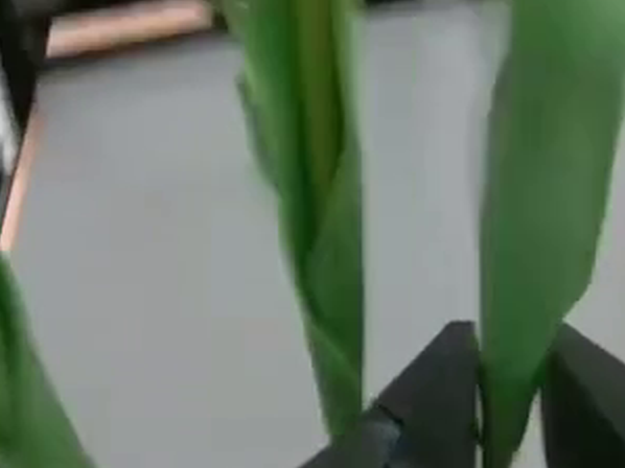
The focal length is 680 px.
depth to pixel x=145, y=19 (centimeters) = 77
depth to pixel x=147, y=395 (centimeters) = 38
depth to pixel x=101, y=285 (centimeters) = 46
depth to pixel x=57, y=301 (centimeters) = 46
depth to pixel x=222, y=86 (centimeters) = 65
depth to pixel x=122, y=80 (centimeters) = 69
